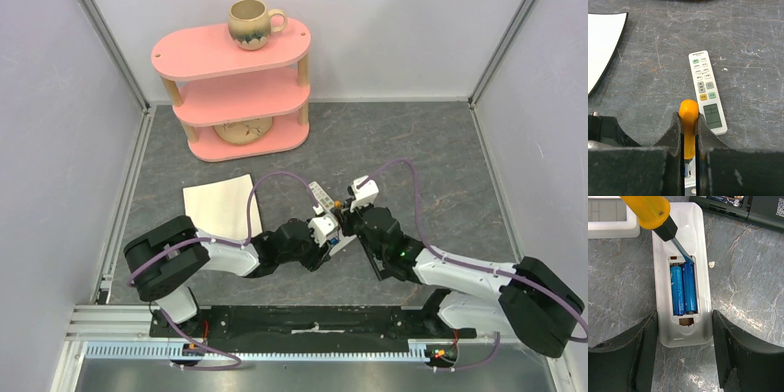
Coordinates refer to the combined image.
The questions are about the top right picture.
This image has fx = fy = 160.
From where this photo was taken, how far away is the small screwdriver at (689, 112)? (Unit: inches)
Somewhere near 4.9 in.
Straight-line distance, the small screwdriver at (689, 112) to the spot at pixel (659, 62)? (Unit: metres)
I get 0.214 m.
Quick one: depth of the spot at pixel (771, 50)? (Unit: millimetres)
About 288 mm from the camera.
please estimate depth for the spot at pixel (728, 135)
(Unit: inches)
Roughly 9.5 in.
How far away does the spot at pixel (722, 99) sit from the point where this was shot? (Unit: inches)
That's 10.5 in.
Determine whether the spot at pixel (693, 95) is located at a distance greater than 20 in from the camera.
Nope.
